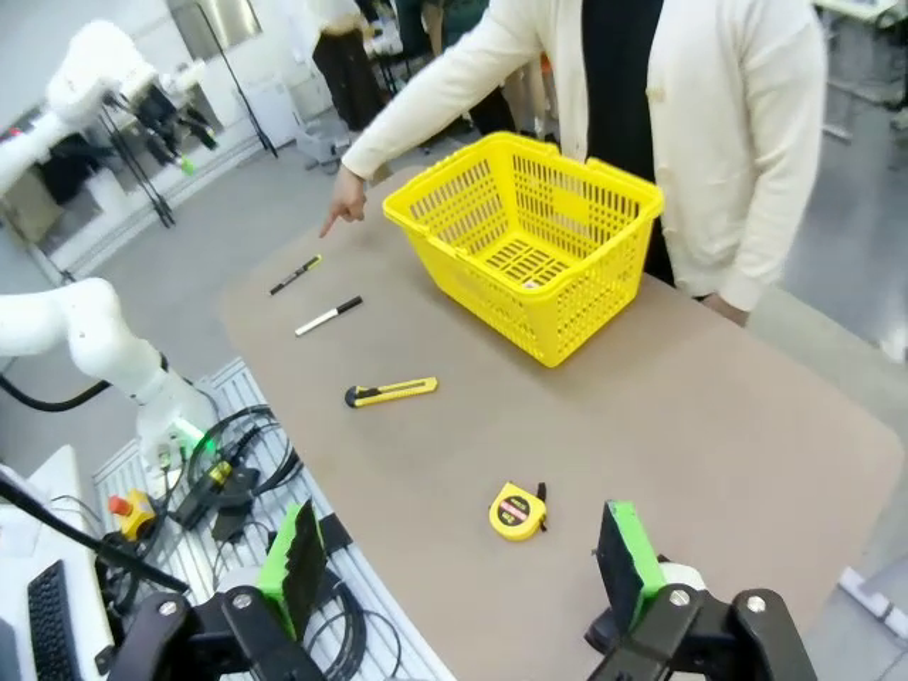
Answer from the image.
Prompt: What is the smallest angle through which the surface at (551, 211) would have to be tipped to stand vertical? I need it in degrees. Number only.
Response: 7

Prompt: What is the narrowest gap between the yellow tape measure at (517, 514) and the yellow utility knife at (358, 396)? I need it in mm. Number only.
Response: 199

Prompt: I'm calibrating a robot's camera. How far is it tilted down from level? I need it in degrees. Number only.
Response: 46

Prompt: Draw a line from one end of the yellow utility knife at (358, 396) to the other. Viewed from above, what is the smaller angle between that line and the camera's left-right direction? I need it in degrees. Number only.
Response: 2

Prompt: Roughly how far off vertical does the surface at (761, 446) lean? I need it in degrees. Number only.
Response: 90

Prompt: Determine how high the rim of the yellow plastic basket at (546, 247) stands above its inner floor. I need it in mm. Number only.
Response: 182

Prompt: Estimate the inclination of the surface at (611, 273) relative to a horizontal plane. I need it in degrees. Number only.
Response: 80

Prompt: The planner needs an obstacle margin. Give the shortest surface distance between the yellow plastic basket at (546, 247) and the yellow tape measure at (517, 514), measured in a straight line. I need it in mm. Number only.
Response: 151

